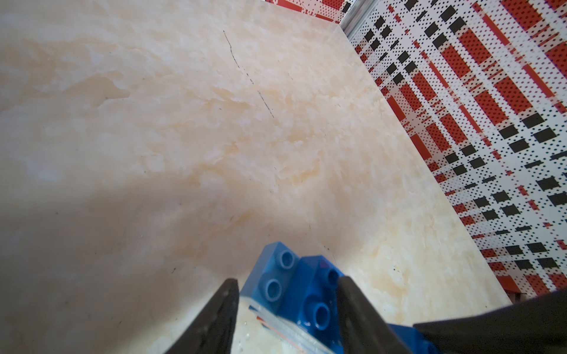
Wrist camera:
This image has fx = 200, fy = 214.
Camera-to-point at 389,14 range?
0.494 meters
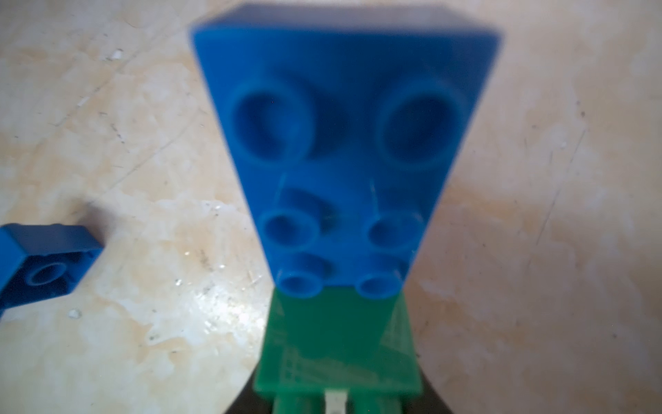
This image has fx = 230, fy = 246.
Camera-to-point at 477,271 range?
0.112 meters
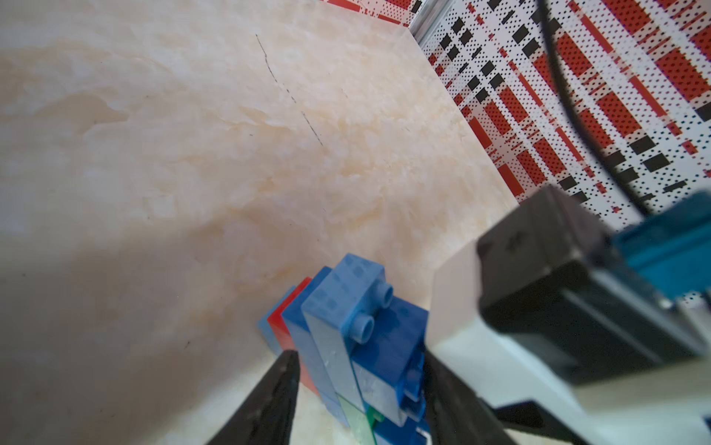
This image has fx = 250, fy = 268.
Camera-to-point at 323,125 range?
0.279 meters
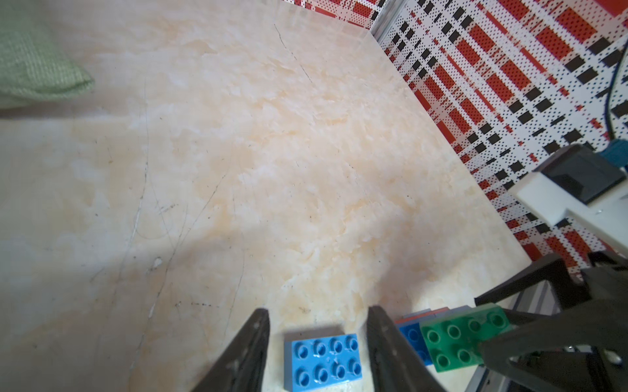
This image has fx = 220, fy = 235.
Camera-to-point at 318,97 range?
0.383 meters
